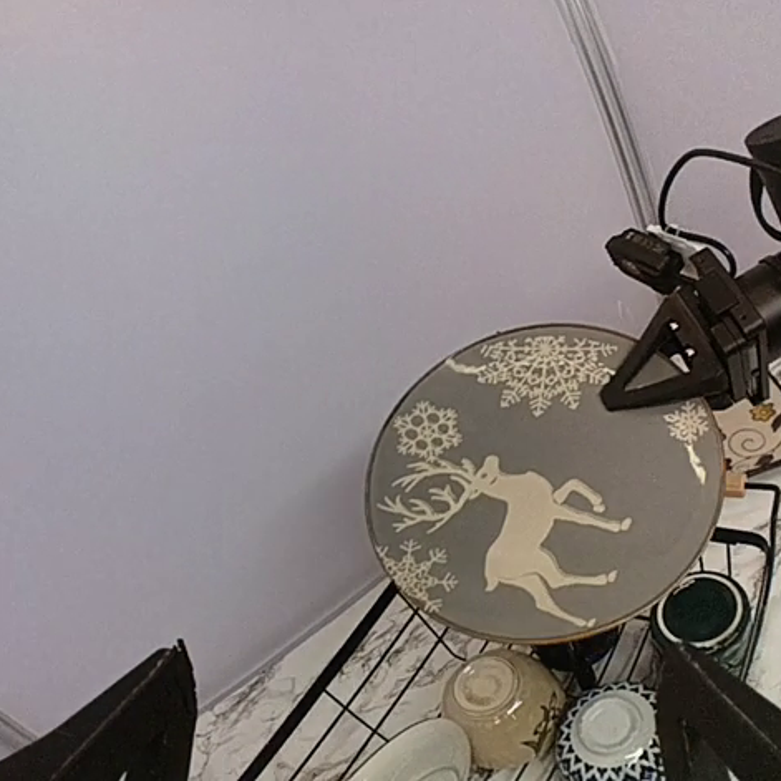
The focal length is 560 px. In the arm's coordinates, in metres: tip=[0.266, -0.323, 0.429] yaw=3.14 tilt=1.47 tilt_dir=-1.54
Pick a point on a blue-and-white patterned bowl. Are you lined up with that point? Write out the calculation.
Blue-and-white patterned bowl: pixel (609, 735)
Going straight down, the gripper lands: below the picture
Error right in the picture ~ 0.013 m
Error up in the picture ~ 0.121 m
Picture right, in the arm's axes = (cos(yaw), sin(yaw)) = (cos(3.14), sin(3.14)) = (-1.000, 0.002)
Picture up, in the arm's axes = (-sin(yaw), cos(yaw)) = (-0.002, -1.000)
Move = error right * picture right + error up * picture up = 0.013 * (-1.000, 0.002) + 0.121 * (-0.002, -1.000) = (-0.013, -0.121) m
Goal = tip + move = (0.266, -0.323) + (-0.013, -0.121) = (0.253, -0.444) m
Length of the move = sqrt((-0.013)**2 + (-0.121)**2) = 0.122 m
Lined up (within 0.02 m)? 0.122 >= 0.02, so no
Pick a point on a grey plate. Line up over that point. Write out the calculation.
Grey plate: pixel (534, 516)
Going straight down, the gripper lands: below the picture
Error right in the picture ~ 0.013 m
Error up in the picture ~ 0.173 m
Picture right, in the arm's axes = (cos(yaw), sin(yaw)) = (cos(3.14), sin(3.14)) = (-1.000, 0.002)
Picture up, in the arm's axes = (-sin(yaw), cos(yaw)) = (-0.002, -1.000)
Move = error right * picture right + error up * picture up = 0.013 * (-1.000, 0.002) + 0.173 * (-0.002, -1.000) = (-0.013, -0.173) m
Goal = tip + move = (0.266, -0.323) + (-0.013, -0.173) = (0.253, -0.496) m
Length of the move = sqrt((-0.013)**2 + (-0.173)**2) = 0.173 m
Lined up already (within 0.02 m)? 0.173 >= 0.02, so no
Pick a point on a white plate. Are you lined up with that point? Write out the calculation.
White plate: pixel (428, 751)
Going straight down, the gripper lands: below the picture
Error right in the picture ~ -0.108 m
Error up in the picture ~ 0.111 m
Picture right, in the arm's axes = (cos(yaw), sin(yaw)) = (cos(3.14), sin(3.14)) = (-1.000, 0.002)
Picture up, in the arm's axes = (-sin(yaw), cos(yaw)) = (-0.002, -1.000)
Move = error right * picture right + error up * picture up = -0.108 * (-1.000, 0.002) + 0.111 * (-0.002, -1.000) = (0.108, -0.111) m
Goal = tip + move = (0.266, -0.323) + (0.108, -0.111) = (0.374, -0.434) m
Length of the move = sqrt(0.108**2 + (-0.111)**2) = 0.155 m
Lined up (within 0.02 m)? 0.155 >= 0.02, so no
